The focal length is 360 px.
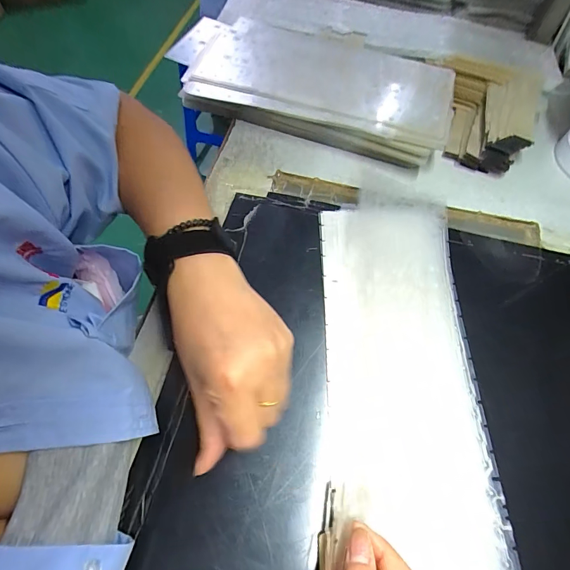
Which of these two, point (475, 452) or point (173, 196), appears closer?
point (475, 452)

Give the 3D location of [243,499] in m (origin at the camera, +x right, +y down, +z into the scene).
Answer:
(-0.031, 0.160, 0.265)

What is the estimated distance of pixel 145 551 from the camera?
0.824 ft

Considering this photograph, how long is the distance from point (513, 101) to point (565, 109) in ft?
0.555

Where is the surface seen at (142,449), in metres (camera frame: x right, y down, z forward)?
(-0.113, 0.130, 0.280)

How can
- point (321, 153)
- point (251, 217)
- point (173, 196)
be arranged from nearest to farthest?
point (173, 196)
point (251, 217)
point (321, 153)

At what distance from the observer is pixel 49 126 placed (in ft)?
0.761

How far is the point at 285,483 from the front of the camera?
27.1cm

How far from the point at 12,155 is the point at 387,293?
0.984 feet

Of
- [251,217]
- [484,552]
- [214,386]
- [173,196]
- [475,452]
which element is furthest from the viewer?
[251,217]

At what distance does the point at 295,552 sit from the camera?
9.90 inches

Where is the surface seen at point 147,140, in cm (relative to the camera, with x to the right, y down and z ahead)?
(-11.6, -12.2, 30.1)

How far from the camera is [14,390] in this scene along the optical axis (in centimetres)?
19.6

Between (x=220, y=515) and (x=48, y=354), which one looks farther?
(x=220, y=515)

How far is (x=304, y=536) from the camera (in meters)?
0.256

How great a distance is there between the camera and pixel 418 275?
0.349 metres

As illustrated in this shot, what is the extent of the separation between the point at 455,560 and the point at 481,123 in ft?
1.435

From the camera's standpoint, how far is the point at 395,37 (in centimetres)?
48.0

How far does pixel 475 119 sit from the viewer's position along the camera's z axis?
17.17 inches

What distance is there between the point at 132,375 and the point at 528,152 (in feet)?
1.640

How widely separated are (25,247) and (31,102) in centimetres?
9.4

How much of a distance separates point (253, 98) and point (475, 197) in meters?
0.281

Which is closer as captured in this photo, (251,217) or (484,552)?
(484,552)
